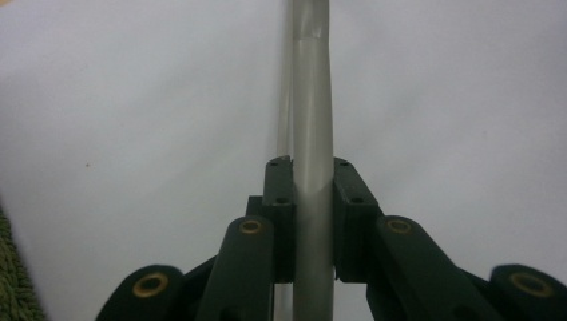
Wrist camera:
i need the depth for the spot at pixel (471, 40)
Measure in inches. Its depth is about 8.4 inches.
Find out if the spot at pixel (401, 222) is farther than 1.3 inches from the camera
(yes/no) Yes
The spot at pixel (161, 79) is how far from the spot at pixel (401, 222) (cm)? About 18.7 centimeters, straight-line.
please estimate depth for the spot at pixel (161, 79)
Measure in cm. About 20.2 centimeters from the camera.
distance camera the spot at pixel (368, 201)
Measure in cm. 7.9 centimeters.
